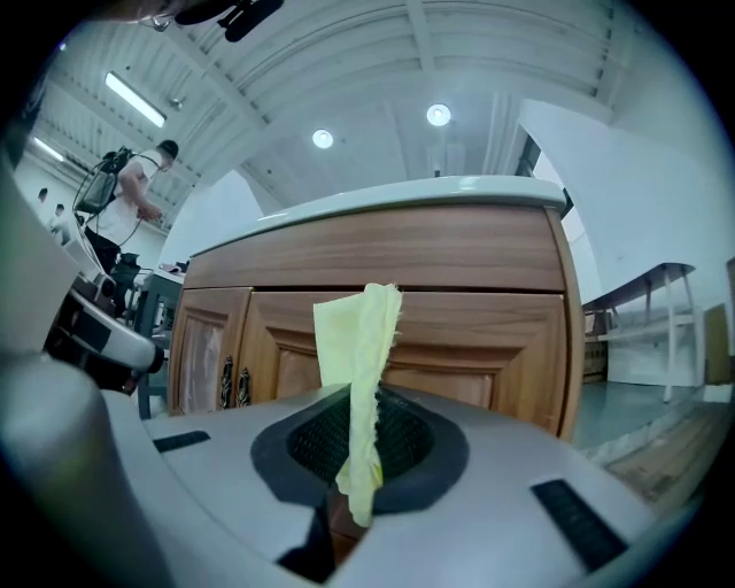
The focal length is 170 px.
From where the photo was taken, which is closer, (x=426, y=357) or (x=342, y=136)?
(x=426, y=357)

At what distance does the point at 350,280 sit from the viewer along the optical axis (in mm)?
132

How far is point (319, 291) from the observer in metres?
0.142

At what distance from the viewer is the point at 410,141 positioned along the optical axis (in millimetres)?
3162

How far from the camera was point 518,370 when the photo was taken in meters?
0.082

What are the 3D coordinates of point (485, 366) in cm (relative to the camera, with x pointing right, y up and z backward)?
(7.3, -4.4, -9.1)

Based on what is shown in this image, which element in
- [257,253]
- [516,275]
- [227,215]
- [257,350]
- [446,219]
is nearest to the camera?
[516,275]

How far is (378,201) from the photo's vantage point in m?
0.137

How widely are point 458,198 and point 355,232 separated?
8.9 cm

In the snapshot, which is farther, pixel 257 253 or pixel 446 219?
pixel 257 253

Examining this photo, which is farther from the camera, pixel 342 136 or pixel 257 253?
pixel 342 136

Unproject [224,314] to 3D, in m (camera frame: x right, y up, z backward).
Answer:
(-0.174, -0.021, -0.177)

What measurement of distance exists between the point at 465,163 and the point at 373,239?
5.263 meters

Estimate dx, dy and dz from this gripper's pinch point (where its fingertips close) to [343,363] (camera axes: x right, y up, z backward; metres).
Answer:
(-0.010, 0.004, -0.015)

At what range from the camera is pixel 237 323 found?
163mm

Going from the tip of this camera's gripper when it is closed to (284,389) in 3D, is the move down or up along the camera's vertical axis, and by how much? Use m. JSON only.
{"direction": "down", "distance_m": 0.028}

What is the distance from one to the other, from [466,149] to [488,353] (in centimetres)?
515.0

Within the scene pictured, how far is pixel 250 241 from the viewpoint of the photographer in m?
0.194

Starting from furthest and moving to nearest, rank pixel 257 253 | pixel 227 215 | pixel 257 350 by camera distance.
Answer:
pixel 227 215
pixel 257 253
pixel 257 350

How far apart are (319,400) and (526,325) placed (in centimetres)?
13.3

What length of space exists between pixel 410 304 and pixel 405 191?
0.096m

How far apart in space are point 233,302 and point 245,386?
0.318 feet

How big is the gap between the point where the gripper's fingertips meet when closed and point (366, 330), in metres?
0.032

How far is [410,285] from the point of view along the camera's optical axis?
0.116 metres

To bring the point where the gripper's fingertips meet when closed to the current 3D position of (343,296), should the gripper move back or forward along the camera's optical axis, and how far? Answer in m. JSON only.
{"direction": "forward", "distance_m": 0.023}

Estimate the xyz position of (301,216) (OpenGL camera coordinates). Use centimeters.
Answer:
(-6.8, 8.4, -16.5)

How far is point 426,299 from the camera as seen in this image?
11.1 cm
